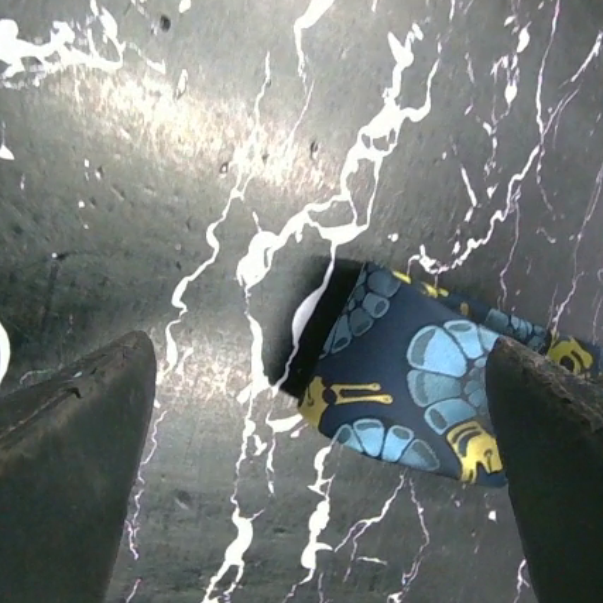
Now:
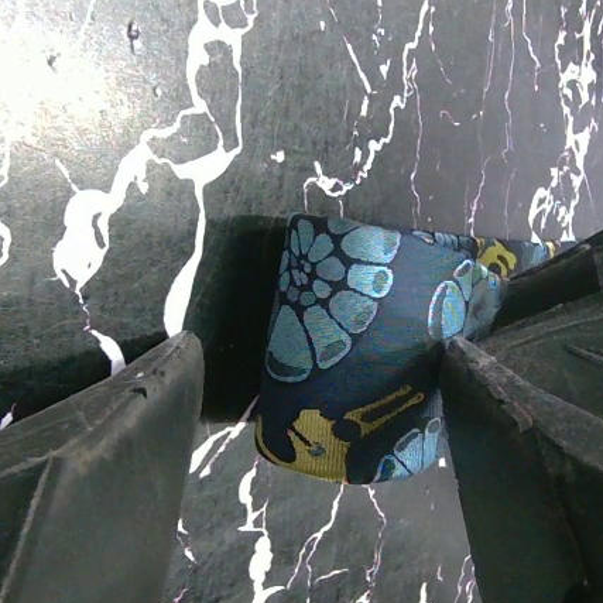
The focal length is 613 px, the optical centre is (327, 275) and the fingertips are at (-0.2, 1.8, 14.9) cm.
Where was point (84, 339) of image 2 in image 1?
[242, 318]
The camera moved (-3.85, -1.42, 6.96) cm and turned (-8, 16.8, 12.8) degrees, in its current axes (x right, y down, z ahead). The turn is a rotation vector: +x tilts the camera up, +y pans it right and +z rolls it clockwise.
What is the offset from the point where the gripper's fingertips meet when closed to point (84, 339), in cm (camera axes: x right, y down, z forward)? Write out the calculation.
Match in image 1: (242, 318)
Lens distortion: small
With the camera's turn undone = (242, 318) rotated by (8, -16.8, -12.8) degrees = (50, 273)
Shift in y = 273 - 339 = -66 px
Pixels from centre = 273 - 275 = -2 px
Depth = (focal length * move down - pixels from centre * move ahead) / shift = (613 * (-1.42) - (-2) * 6.96) / (-66) = (-870.46 - (-13.92)) / (-66) = -856.54 / (-66) = 13.0 cm
Right of the camera = (x - centre x) * depth / focal length = (84 - 327) * 13.0 / 613 = -5.2 cm
Down from the camera = (y - centre y) * depth / focal length = (339 - 275) * 13.0 / 613 = 1.4 cm
Offset = (right, down, depth) - fingertips = (-5.2, 1.4, 13.0) - (-0.2, 1.8, 14.9) = (-5.0, -0.4, -1.9) cm
Between the fingers? maybe
